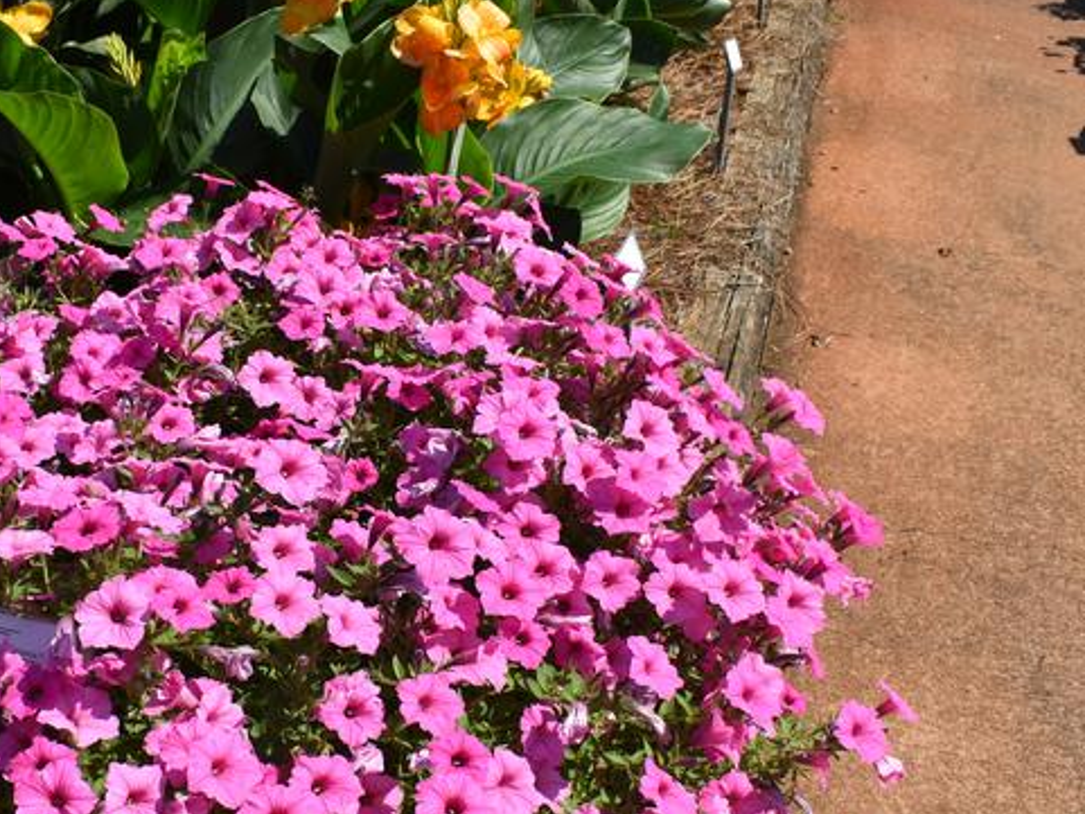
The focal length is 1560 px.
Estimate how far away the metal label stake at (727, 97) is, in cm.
446.5
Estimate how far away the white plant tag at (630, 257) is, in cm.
291.6
